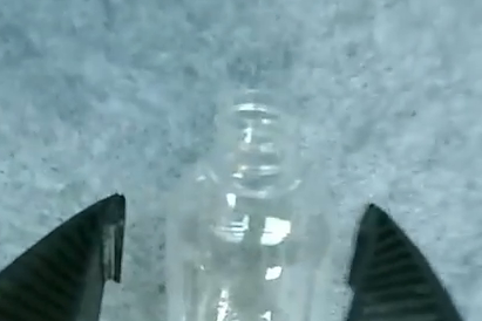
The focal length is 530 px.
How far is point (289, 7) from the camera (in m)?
0.125
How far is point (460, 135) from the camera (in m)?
0.136
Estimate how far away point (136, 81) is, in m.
0.135
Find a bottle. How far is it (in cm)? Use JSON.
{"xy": [248, 237], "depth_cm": 14.5}
